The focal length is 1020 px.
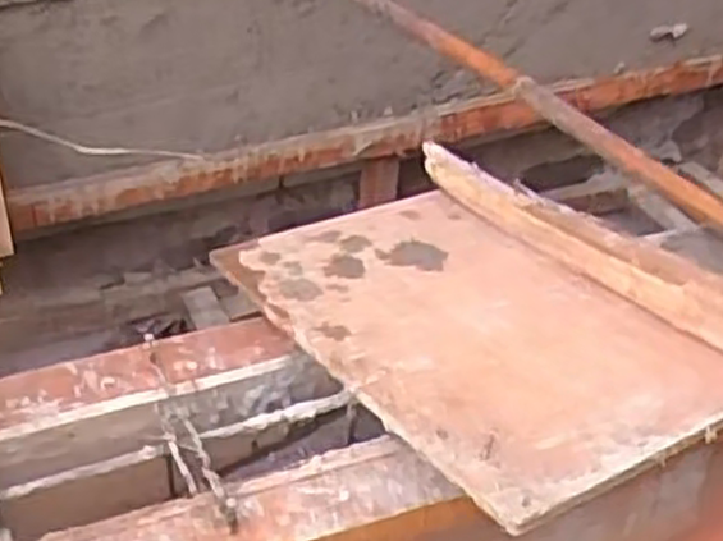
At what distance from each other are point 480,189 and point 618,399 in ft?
1.004

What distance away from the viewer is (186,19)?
4.776ft

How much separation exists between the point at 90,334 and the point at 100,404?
1094 millimetres

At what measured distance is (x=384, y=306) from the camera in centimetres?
82.5

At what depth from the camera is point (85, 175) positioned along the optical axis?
1.468m

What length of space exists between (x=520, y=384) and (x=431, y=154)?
0.357m

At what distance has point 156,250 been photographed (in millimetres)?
1817

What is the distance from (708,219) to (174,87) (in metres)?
0.832

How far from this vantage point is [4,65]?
4.377 ft

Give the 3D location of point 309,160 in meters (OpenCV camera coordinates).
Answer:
(-0.087, -0.179, 1.675)

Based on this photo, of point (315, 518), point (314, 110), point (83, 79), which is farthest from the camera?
point (314, 110)

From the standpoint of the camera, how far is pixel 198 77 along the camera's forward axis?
1.517 meters

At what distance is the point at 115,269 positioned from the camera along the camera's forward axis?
1.789m

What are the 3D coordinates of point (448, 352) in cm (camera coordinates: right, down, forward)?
(6.5, 6.2, 77.4)

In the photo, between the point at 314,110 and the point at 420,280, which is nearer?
the point at 420,280

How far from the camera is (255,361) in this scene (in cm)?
81.3

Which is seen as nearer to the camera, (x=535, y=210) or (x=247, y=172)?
(x=535, y=210)

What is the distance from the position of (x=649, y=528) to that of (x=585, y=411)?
24.7 centimetres

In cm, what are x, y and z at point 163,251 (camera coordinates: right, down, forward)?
(-35.8, -3.4, 182.3)

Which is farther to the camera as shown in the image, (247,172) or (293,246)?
(247,172)

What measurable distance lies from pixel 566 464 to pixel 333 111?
106.7 centimetres

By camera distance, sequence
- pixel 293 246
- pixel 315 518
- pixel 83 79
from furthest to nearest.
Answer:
pixel 83 79 > pixel 293 246 > pixel 315 518

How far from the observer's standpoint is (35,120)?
143.8 centimetres
